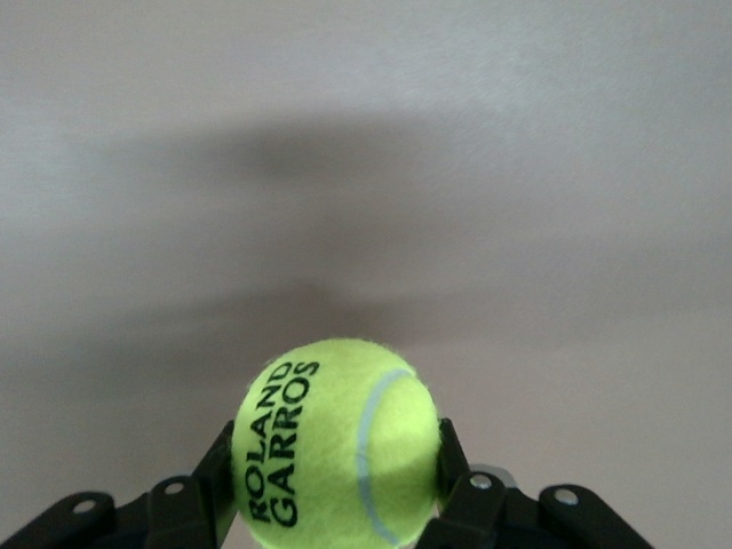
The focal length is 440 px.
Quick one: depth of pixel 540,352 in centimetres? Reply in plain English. It's roughly 27.2 cm from the lens.
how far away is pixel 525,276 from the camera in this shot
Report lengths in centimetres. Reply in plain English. It's about 25.6 cm away.
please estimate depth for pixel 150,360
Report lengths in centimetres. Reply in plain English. 27.9 cm from the camera.
